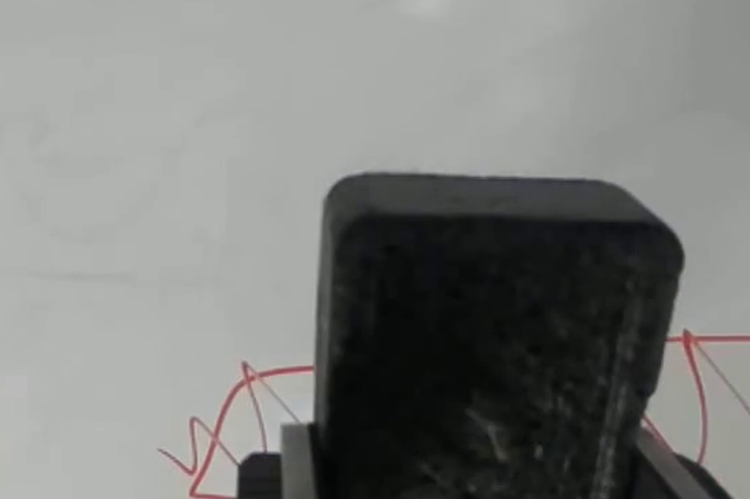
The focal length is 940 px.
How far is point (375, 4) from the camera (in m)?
0.330
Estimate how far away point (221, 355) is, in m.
0.373
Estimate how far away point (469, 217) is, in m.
0.134
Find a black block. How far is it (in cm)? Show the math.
Location: (510, 325)
Endpoints: (315, 413), (633, 442)
Size in the image = sqrt((633 - 315)^2 + (442 - 413)^2) = 319 px
True size ≈ 4.9 cm
Depth = focal length * true size / size in the image = 940 * 4.9 / 319 = 14.4 cm
